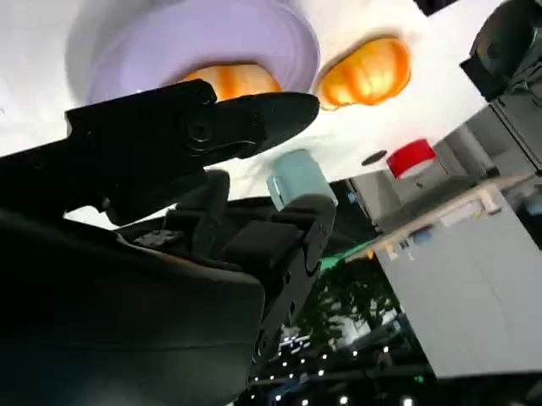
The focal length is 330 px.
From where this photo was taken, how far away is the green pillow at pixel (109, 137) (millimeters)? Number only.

no green pillow in this image

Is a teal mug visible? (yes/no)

yes

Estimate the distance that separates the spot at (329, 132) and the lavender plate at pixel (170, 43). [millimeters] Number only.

302

